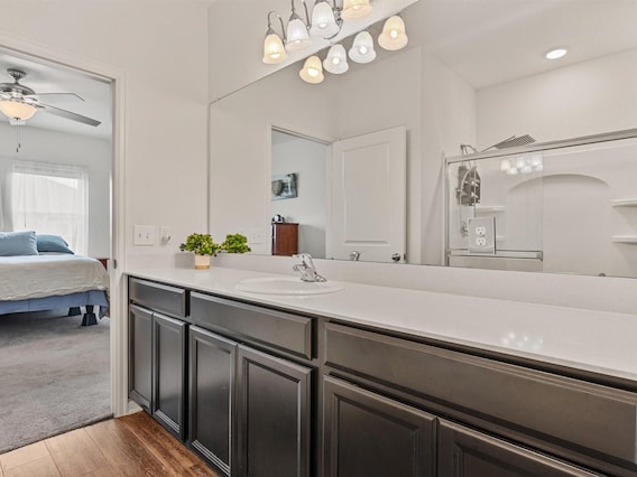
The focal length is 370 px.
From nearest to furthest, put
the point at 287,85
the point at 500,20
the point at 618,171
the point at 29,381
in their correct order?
the point at 618,171, the point at 500,20, the point at 287,85, the point at 29,381

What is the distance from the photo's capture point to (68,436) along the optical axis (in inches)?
77.0

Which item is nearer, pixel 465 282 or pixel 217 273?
pixel 465 282

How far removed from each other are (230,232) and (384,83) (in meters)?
1.40

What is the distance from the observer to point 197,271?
224 centimetres

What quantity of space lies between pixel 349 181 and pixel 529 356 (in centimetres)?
122

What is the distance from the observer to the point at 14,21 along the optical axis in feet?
6.09

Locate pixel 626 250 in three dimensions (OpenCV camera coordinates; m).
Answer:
(0.90, 0.03, 1.09)

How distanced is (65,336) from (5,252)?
181 centimetres

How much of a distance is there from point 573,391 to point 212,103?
2.58 m

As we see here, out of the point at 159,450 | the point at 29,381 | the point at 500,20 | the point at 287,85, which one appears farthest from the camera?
the point at 29,381

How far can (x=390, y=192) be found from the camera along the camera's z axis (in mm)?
1623

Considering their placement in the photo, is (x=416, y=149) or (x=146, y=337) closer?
(x=416, y=149)

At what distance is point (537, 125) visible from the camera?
1.22 m

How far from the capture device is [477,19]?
4.60 ft

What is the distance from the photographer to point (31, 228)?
18.8 ft

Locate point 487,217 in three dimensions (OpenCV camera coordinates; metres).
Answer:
(0.61, -0.08, 1.35)

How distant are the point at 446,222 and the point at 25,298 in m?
4.35

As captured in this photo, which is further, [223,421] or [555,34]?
[223,421]

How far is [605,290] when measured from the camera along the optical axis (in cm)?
110

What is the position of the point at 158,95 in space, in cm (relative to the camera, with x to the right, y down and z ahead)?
(-102, -91, 237)

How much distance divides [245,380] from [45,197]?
6.17m

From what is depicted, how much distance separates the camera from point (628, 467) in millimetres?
637
